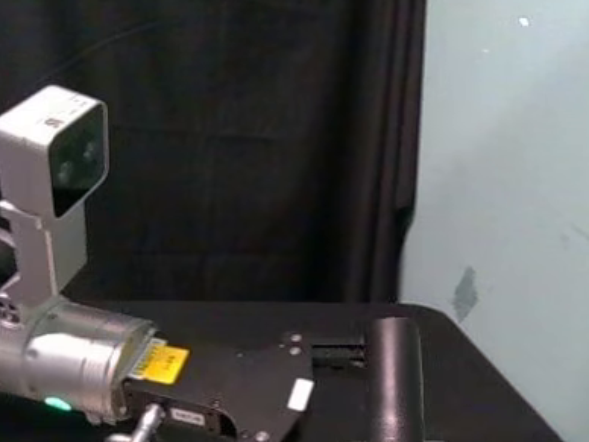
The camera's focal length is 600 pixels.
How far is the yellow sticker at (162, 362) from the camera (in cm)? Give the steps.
Actual size: about 2.2 cm
Endpoints: (153, 381), (170, 347)
Size in the image = sqrt((170 - 153)^2 + (381 - 347)^2) = 38 px
Distance = focal length * actual size / size in the image = 600 * 2.2 / 38 = 34.7 cm
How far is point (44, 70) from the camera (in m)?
0.76
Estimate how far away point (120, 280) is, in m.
0.88
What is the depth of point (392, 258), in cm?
103.1
